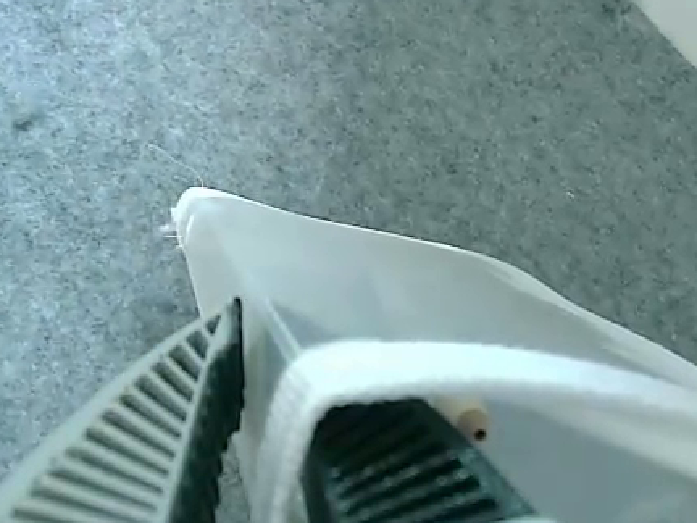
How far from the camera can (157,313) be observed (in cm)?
29.6

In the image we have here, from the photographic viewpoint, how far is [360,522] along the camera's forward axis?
8.7cm

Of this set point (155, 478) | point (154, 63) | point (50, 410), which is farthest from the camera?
point (154, 63)

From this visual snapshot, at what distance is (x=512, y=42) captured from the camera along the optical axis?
0.422 meters

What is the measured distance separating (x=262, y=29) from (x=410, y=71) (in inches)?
3.28

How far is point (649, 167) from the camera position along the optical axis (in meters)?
0.420

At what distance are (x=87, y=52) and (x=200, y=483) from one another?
28.8 cm

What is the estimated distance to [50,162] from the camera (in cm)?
30.7

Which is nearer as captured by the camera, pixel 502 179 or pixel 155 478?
pixel 155 478

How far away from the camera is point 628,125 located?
1.397 feet

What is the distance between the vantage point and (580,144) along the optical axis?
1.354ft

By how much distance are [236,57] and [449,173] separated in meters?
0.124

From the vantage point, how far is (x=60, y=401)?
0.273 meters

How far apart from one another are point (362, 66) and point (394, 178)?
6.6 centimetres

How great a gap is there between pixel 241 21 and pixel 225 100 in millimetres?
50

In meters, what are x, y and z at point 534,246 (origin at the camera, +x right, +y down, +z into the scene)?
(0.097, -0.008, 0.384)

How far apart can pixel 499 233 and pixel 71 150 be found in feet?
0.698

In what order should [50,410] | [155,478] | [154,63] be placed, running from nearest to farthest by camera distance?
[155,478] < [50,410] < [154,63]

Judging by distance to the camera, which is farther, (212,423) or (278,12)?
(278,12)

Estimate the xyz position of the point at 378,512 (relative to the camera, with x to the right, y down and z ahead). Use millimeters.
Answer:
(4, 30, 88)

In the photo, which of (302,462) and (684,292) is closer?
(302,462)

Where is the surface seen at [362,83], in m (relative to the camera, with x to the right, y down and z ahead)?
(0.007, -0.094, 0.383)

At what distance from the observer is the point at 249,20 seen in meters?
0.373
